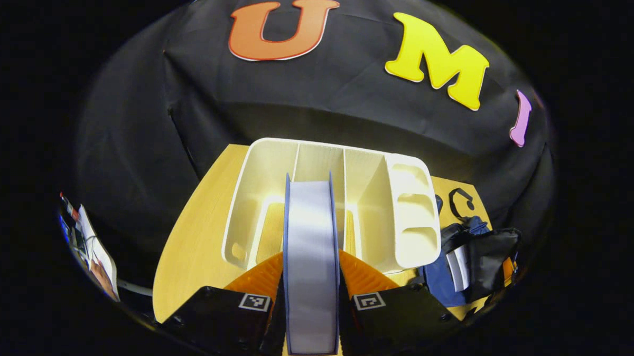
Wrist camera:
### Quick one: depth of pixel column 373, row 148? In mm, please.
496

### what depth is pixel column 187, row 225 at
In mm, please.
287

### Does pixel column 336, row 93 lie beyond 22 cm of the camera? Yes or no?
yes

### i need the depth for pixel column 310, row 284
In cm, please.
9.3

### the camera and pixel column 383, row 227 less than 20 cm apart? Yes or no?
no

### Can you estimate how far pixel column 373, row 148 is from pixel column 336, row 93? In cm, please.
22.1

